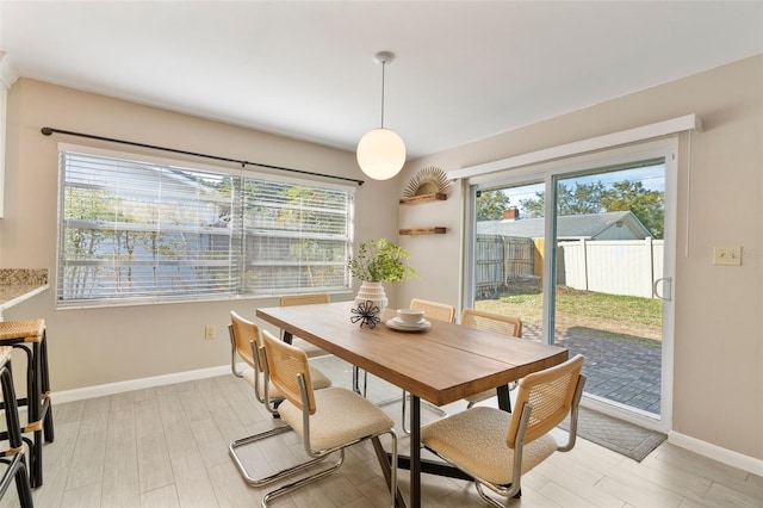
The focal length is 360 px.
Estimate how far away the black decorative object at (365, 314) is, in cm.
215.8
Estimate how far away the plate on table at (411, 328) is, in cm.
203.7
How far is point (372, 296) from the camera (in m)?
2.225
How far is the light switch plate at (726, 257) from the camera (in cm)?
213.7
